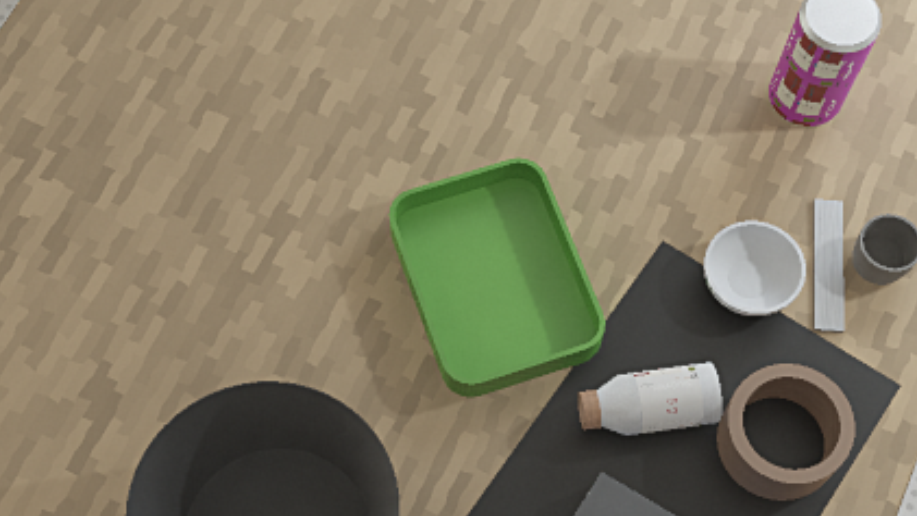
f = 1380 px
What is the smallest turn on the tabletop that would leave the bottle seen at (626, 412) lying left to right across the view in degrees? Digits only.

8

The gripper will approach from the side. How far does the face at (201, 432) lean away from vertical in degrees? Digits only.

15

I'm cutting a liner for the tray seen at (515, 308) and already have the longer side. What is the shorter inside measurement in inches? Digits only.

5

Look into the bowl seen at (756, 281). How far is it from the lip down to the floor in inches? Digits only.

1

